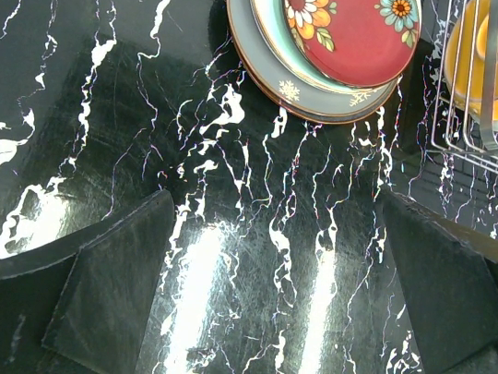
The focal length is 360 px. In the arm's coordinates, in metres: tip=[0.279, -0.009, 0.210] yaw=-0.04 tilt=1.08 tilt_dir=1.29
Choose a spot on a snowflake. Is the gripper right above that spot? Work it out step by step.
Snowflake: at (289, 90)
Where the gripper would land: (192, 209)
Gap right in the picture ≈ 0.079 m
Gap up in the picture ≈ 0.113 m
Picture right, in the arm's axes = (cos(yaw), sin(yaw)) = (cos(-0.04), sin(-0.04)) = (0.999, -0.040)
Picture up, in the arm's axes = (-sin(yaw), cos(yaw)) = (0.040, 0.999)
Move = gap right · picture right + gap up · picture up = 0.079 · (0.999, -0.040) + 0.113 · (0.040, 0.999) = (0.083, 0.110) m
Goal = tip + move = (0.279, -0.009) + (0.083, 0.110) = (0.362, 0.101) m
Length of the move = √(0.083² + 0.110²) = 0.138 m
Lined up (within 0.02 m)? 0.138 ≥ 0.02, so no
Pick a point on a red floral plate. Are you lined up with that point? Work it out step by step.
Red floral plate: at (350, 9)
Where the gripper would land: (192, 209)
Gap right in the picture ≈ 0.140 m
Gap up in the picture ≈ 0.204 m
Picture right, in the arm's axes = (cos(yaw), sin(yaw)) = (cos(-0.04), sin(-0.04)) = (0.999, -0.040)
Picture up, in the arm's axes = (-sin(yaw), cos(yaw)) = (0.040, 0.999)
Move = gap right · picture right + gap up · picture up = 0.140 · (0.999, -0.040) + 0.204 · (0.040, 0.999) = (0.148, 0.198) m
Goal = tip + move = (0.279, -0.009) + (0.148, 0.198) = (0.427, 0.189) m
Length of the move = √(0.148² + 0.198²) = 0.247 m
Lined up (within 0.02 m)? 0.247 ≥ 0.02, so no
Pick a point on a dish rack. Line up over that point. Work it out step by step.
Dish rack: at (488, 145)
Where the gripper would land: (192, 209)
Gap right in the picture ≈ 0.264 m
Gap up in the picture ≈ 0.064 m
Picture right, in the arm's axes = (cos(yaw), sin(yaw)) = (cos(-0.04), sin(-0.04)) = (0.999, -0.040)
Picture up, in the arm's axes = (-sin(yaw), cos(yaw)) = (0.040, 0.999)
Move = gap right · picture right + gap up · picture up = 0.264 · (0.999, -0.040) + 0.064 · (0.040, 0.999) = (0.266, 0.053) m
Goal = tip + move = (0.279, -0.009) + (0.266, 0.053) = (0.545, 0.044) m
Length of the move = √(0.266² + 0.053²) = 0.271 m
Lined up before the move (within 0.02 m)? 0.271 ≥ 0.02, so no
